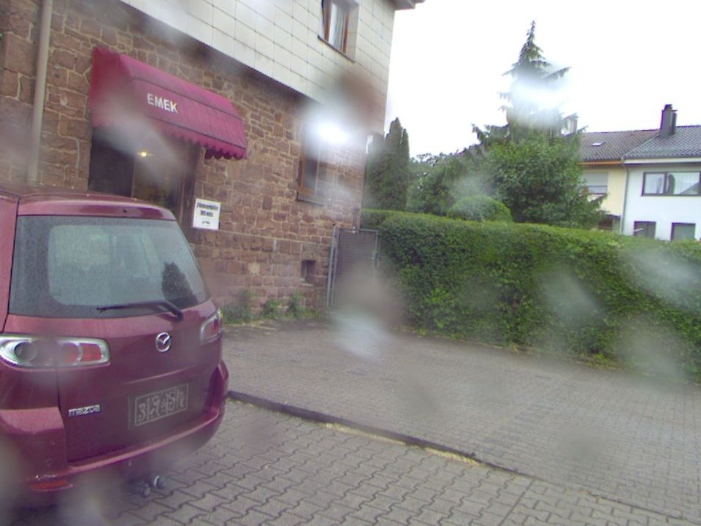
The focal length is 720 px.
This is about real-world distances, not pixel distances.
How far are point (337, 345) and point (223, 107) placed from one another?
3579 millimetres

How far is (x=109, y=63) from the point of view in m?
8.16

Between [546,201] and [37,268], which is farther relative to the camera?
[546,201]

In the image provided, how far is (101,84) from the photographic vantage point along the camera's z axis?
817 cm

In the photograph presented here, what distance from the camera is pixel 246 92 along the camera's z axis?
1127 centimetres

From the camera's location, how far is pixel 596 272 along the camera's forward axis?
12012mm

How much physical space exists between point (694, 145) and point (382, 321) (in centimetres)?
3367

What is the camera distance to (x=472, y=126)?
1121 inches

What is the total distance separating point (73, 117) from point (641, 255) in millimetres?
8774

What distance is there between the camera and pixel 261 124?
38.3 ft

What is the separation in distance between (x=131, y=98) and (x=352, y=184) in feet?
24.7

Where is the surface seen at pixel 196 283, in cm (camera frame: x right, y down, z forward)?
(-79, 10, 364)

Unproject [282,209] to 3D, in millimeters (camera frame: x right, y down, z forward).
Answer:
(-1198, -904, 12609)

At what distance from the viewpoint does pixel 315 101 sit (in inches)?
509

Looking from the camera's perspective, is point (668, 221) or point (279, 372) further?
point (668, 221)

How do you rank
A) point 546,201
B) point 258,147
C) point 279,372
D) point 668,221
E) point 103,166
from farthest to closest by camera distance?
point 668,221 → point 546,201 → point 258,147 → point 103,166 → point 279,372

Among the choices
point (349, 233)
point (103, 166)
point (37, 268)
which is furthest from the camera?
point (349, 233)

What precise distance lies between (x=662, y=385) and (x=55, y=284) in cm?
982

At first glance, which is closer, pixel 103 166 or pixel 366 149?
pixel 103 166

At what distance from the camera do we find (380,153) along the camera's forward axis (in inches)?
1587

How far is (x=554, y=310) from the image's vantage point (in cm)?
1227

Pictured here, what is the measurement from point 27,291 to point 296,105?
10259 mm

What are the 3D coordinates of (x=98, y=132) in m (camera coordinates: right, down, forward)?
(-3.14, -1.56, 8.73)
